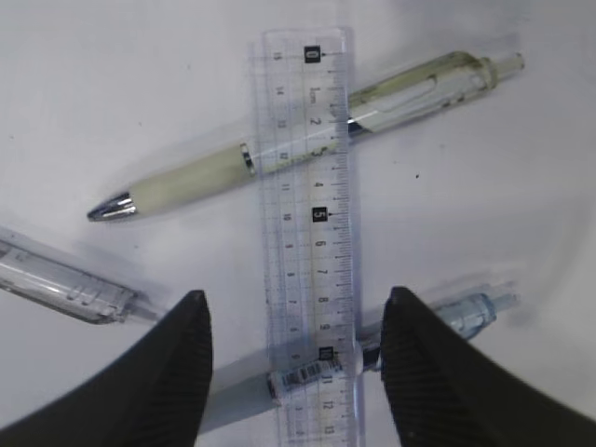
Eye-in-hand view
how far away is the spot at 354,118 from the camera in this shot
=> approx. 14.8 cm
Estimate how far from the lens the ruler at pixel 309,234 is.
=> approx. 16.2 cm
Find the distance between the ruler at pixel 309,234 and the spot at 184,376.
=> approx. 7.8 cm
